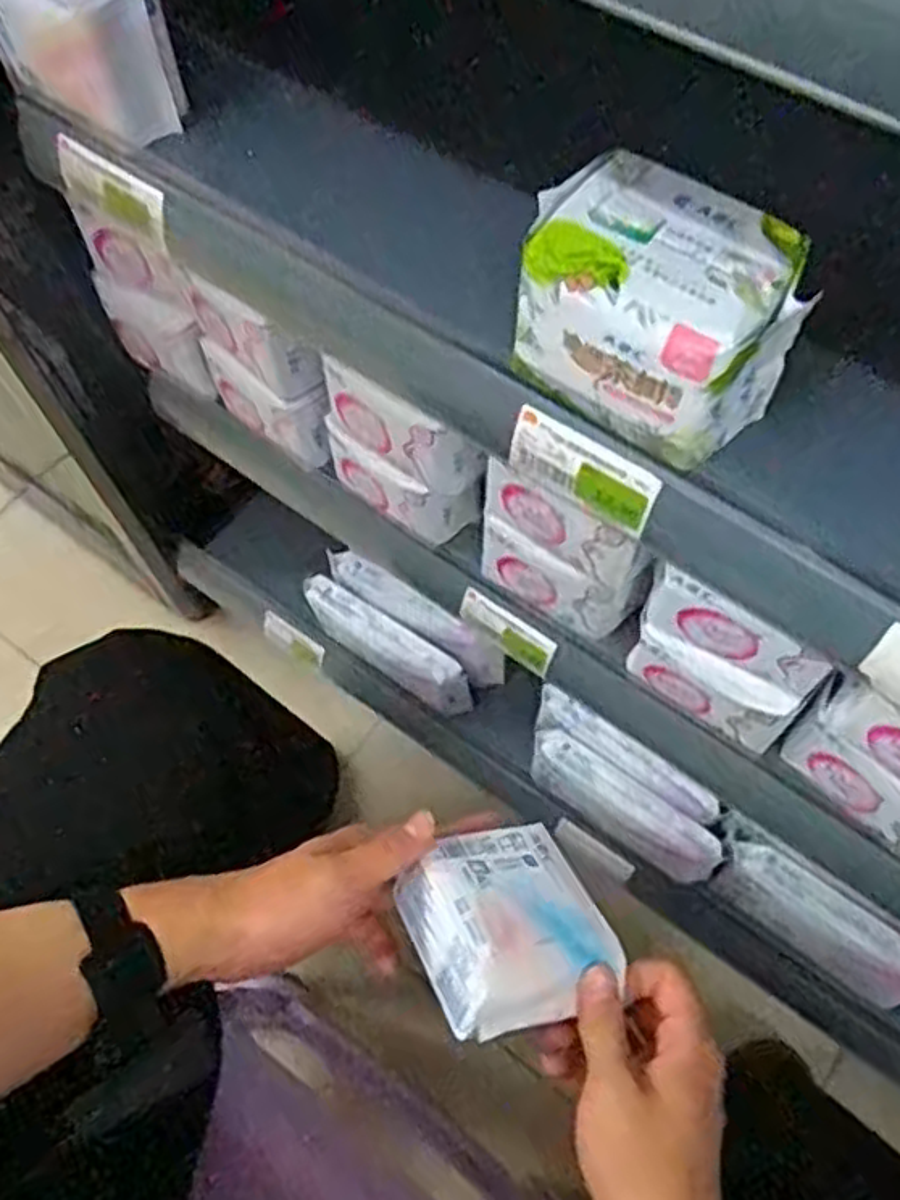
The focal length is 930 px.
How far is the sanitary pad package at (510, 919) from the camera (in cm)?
48.4
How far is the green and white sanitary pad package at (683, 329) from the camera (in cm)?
41.8
